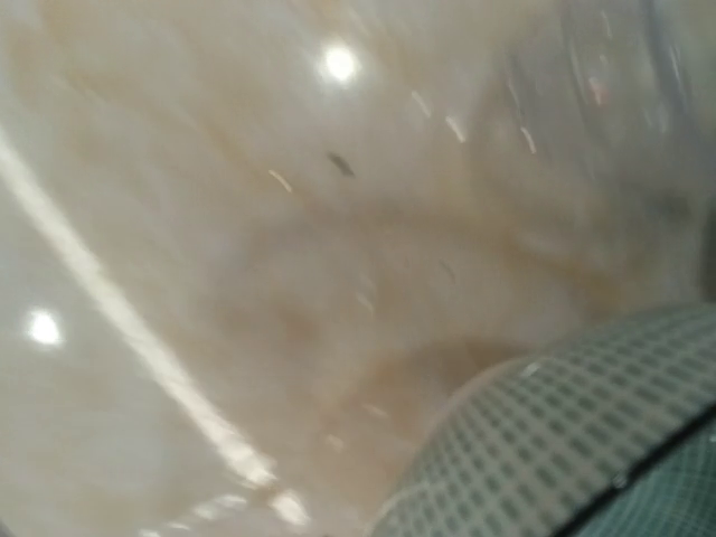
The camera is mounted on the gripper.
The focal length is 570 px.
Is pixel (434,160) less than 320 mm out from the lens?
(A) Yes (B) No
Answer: A
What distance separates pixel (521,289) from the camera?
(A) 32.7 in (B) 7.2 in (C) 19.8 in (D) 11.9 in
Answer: B
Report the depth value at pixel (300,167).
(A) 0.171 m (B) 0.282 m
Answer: A
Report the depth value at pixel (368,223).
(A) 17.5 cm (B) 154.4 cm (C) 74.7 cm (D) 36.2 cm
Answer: A
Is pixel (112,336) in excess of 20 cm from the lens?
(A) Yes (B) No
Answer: B
